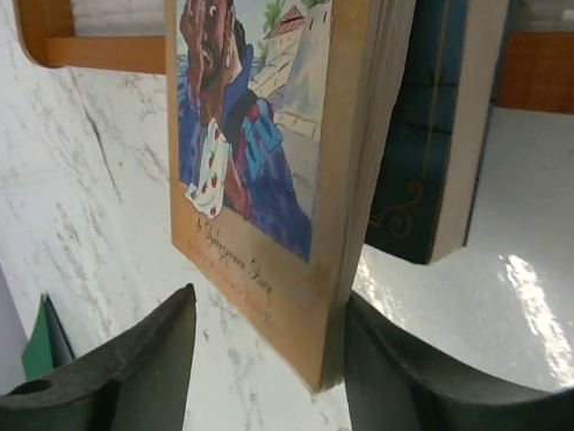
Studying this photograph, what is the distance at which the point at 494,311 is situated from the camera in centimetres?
17.1

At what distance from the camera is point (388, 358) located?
3.48 inches

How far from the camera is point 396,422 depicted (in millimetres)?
82

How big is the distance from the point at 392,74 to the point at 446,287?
101 millimetres

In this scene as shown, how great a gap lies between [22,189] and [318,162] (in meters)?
0.582

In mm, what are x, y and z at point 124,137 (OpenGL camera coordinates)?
(-125, 60, -348)

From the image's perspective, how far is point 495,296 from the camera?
0.169 meters

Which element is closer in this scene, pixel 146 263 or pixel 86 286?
pixel 146 263

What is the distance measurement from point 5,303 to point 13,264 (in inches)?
6.50

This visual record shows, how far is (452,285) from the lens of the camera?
0.180 meters

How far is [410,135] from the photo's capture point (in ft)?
0.405

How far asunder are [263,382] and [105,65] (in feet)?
0.754

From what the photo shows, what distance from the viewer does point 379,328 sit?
107mm

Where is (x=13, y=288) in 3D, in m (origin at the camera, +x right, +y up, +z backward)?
(-0.484, -0.129, -0.777)

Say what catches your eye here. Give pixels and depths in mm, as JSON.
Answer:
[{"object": "dark blue book", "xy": [425, 130], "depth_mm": 120}]

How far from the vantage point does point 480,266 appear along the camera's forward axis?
170 millimetres

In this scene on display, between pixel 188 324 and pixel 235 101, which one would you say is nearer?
pixel 188 324

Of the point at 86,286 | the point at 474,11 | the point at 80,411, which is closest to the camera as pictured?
the point at 80,411
